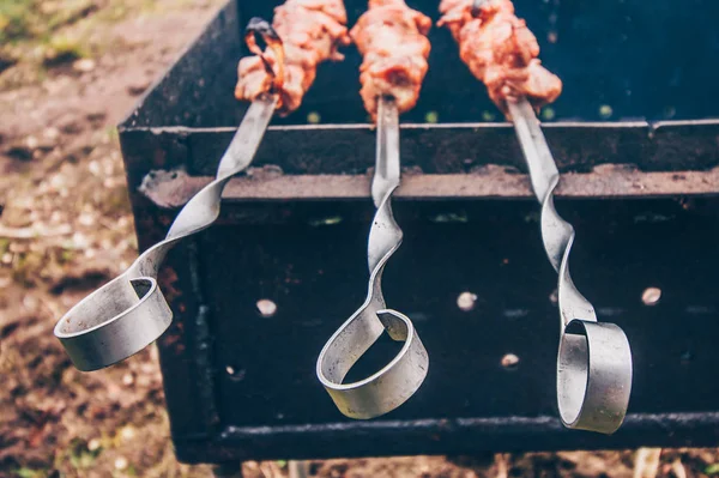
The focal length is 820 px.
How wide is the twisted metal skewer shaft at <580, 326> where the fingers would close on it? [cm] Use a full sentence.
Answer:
Edge to edge, the twisted metal skewer shaft at <580, 326> spans 1.1 centimeters.
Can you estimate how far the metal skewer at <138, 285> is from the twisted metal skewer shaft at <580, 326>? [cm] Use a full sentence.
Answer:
The vector from the twisted metal skewer shaft at <580, 326> to the metal skewer at <138, 285> has a length of 17.8 centimeters.
